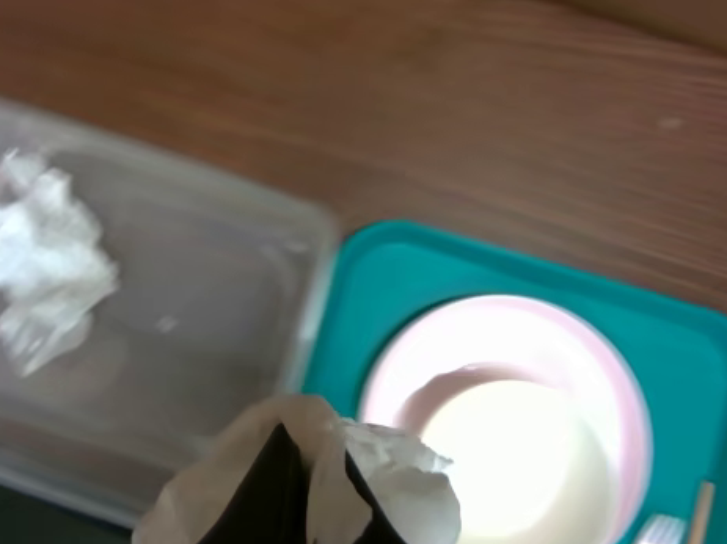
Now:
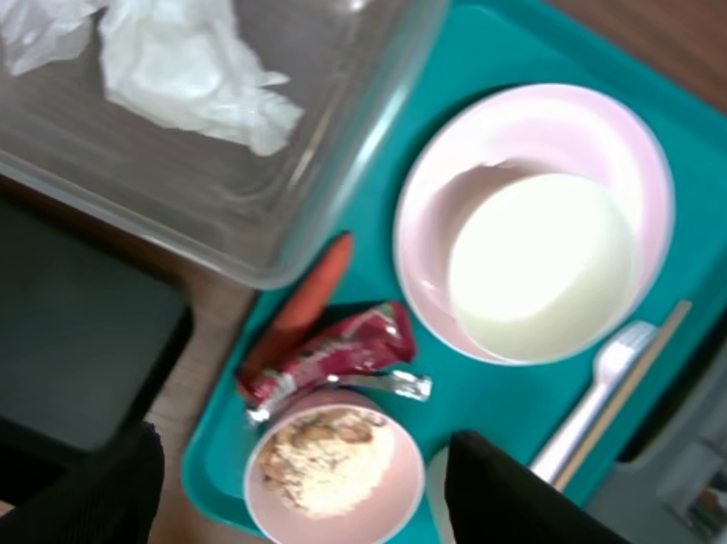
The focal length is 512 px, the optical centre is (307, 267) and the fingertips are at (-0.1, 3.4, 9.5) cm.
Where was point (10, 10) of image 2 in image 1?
[16, 333]
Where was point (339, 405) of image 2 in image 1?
out of view
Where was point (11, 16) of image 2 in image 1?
[17, 336]
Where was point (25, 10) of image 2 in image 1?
[30, 328]
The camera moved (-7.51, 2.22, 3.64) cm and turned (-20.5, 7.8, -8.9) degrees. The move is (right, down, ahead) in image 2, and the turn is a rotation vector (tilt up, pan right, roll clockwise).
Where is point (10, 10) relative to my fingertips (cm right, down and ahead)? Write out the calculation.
In image 1: (16, 333)
Lens distortion: small
With the camera's turn undone = (16, 333) rotated by (20.5, -7.8, 8.9) degrees = (-91, 86)
Shift in x = -91 - 10 = -101 px
Pixels from centre = -91 - 307 = -398 px
Depth = (focal length * move right - pixels from centre * move ahead) / shift = (512 * (-7.51) - (-398) * 3.64) / (-101) = (-3845.12 - (-1448.72)) / (-101) = -2396.4 / (-101) = 23.7 cm
Right of the camera ~ -13.9 cm
Down from the camera ~ -12.1 cm
Offset = (right, down, depth) - fingertips = (-13.9, -12.1, 23.7) - (-0.1, 3.4, 9.5) = (-13.8, -15.5, 14.2) cm
Is that point where the fingertips would close? no
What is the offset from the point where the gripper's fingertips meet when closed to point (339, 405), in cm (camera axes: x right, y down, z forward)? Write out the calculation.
In image 1: out of view, so can't triangulate
Depth ~ 32.9 cm
Right of the camera = (x - centre x) * depth / focal length = (339 - 307) * 32.9 / 512 = 2.1 cm
Down from the camera = (y - centre y) * depth / focal length = (405 - 267) * 32.9 / 512 = 8.9 cm
Offset = (right, down, depth) - fingertips = (2.1, 8.9, 32.9) - (-0.1, 3.4, 9.5) = (2.2, 5.5, 23.4) cm
Is that point where the fingertips would close? no
